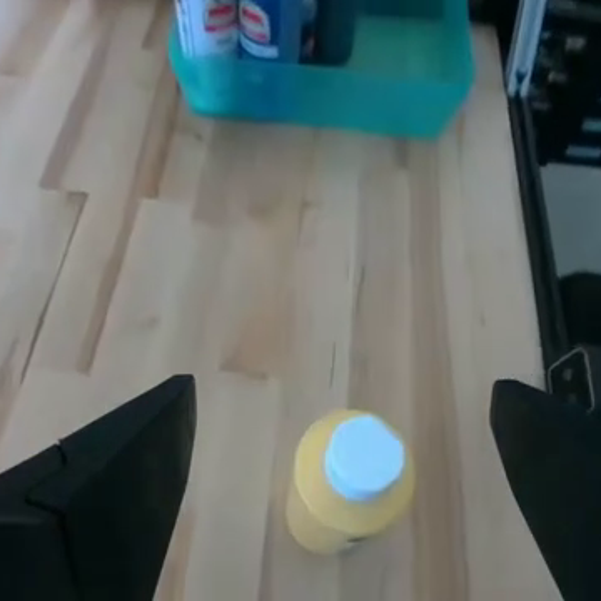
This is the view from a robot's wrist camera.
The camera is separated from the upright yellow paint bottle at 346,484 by nineteen centimetres.
